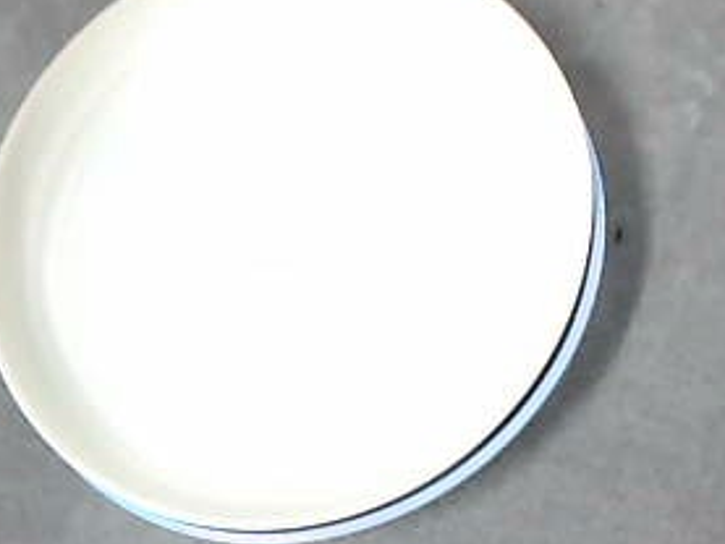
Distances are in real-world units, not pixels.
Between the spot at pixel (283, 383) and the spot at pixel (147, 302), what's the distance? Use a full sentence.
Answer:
The straight-line distance between the spot at pixel (283, 383) and the spot at pixel (147, 302) is 5.8 centimeters.
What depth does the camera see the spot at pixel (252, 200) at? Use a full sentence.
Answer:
The photo places the spot at pixel (252, 200) at a depth of 41.4 centimeters.
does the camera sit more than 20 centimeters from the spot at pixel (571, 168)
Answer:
Yes.
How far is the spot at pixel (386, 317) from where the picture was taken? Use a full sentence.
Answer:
By my estimate, the spot at pixel (386, 317) is 38.9 centimeters from the camera.
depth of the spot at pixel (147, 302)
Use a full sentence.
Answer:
The camera sees the spot at pixel (147, 302) at a depth of 40.3 centimeters.
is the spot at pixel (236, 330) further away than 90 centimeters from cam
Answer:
No.
